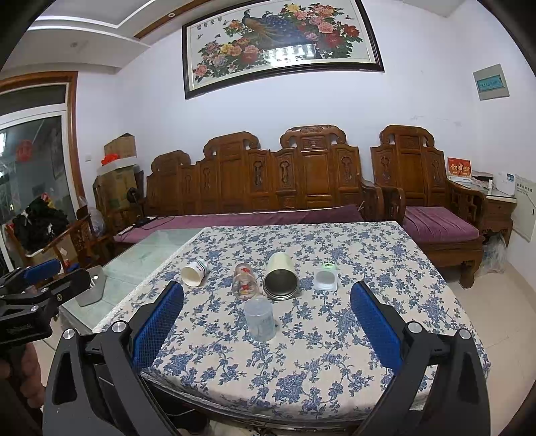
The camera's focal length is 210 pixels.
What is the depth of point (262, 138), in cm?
161.2
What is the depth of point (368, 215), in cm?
114.7
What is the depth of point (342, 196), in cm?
149.5
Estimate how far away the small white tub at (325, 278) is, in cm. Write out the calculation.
True span ≈ 6.4 cm
Edges: (313, 277), (338, 277)
Span in the image = 338 - 313 = 25 px
Depth = focal length · true span / span in the image = 210 · 6.4 / 25 = 53.8 cm
